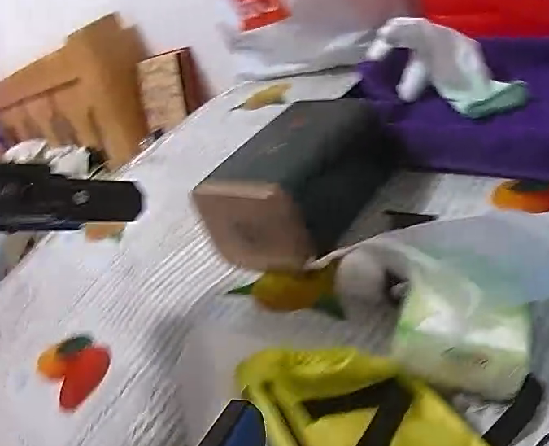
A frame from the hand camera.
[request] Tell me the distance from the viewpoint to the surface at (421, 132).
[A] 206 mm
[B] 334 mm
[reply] B
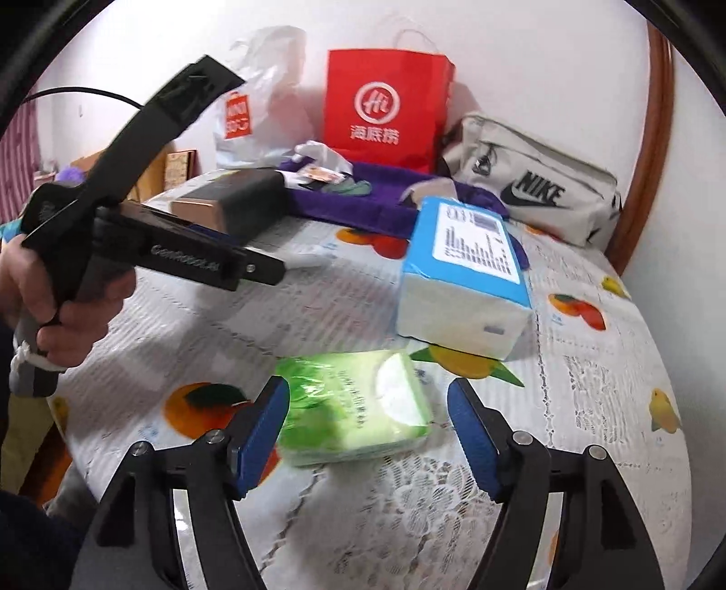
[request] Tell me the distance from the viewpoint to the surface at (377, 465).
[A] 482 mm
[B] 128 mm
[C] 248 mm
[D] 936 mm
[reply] B
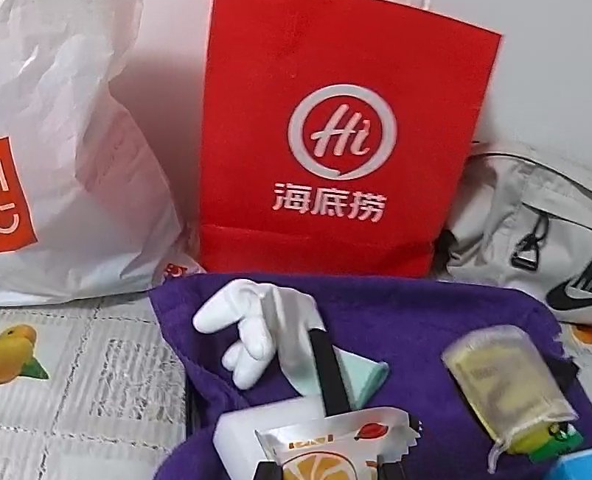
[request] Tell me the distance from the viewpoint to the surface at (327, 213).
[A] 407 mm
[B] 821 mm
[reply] A
